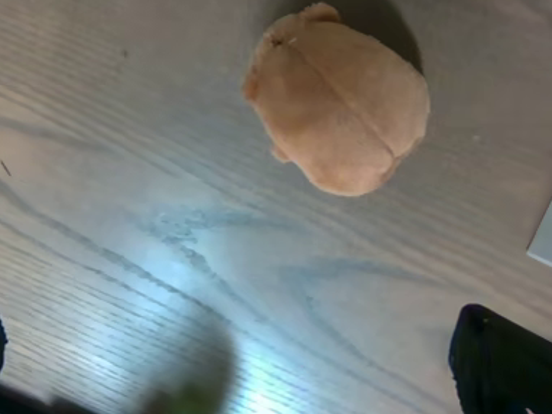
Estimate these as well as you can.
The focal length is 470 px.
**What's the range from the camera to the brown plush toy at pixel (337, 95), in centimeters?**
24.1

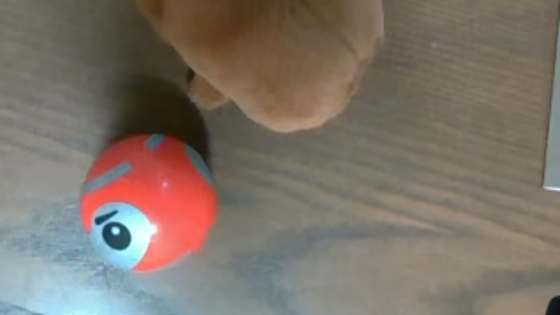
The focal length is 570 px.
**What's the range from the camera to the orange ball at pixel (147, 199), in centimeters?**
22.3

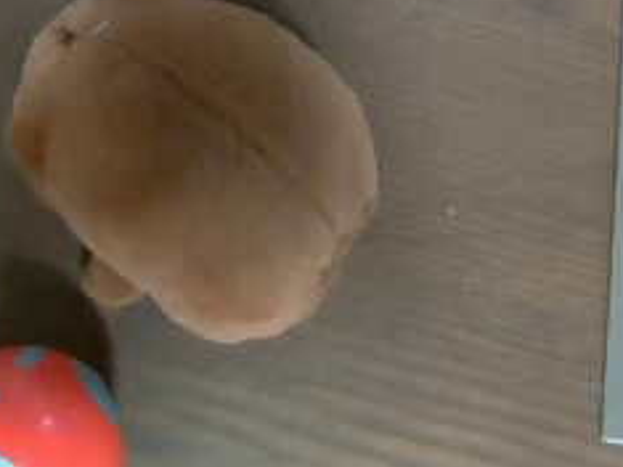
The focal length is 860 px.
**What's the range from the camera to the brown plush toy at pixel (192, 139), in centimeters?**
21.6

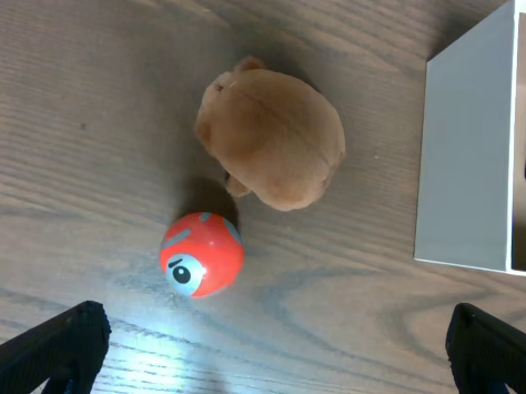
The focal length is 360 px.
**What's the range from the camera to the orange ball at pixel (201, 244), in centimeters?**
23.1

